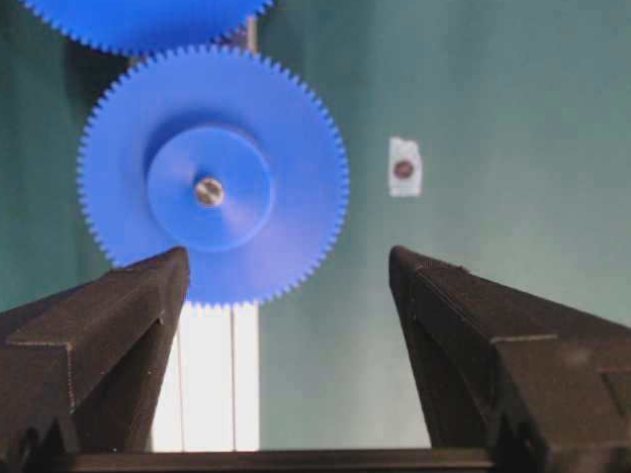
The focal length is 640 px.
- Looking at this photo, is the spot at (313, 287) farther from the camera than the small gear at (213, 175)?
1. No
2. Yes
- 2. Yes
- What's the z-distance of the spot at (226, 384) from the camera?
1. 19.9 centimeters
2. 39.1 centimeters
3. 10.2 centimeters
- 2. 39.1 centimeters
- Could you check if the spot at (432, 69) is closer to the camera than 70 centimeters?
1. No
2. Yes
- 2. Yes
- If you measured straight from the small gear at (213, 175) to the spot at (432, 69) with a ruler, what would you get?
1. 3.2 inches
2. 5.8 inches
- 2. 5.8 inches
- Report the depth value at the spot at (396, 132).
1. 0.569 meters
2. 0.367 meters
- 2. 0.367 meters
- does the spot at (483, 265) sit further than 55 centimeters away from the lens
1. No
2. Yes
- 1. No
